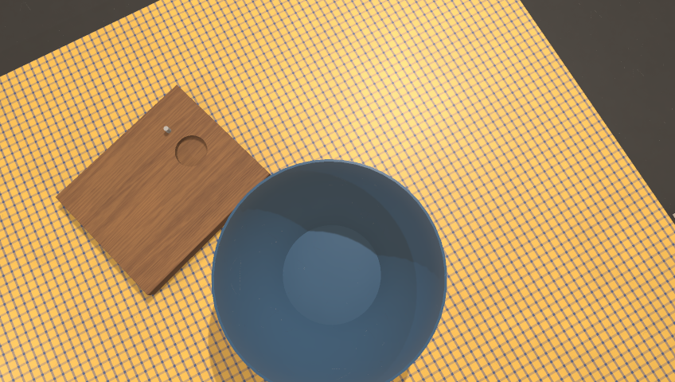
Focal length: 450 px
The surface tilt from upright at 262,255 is 30 deg.
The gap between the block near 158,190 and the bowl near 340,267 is 2.4 inches.
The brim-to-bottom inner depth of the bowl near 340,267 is 4.8 inches.
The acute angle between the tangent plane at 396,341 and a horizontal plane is 67 deg.
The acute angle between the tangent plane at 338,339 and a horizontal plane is 57 deg.
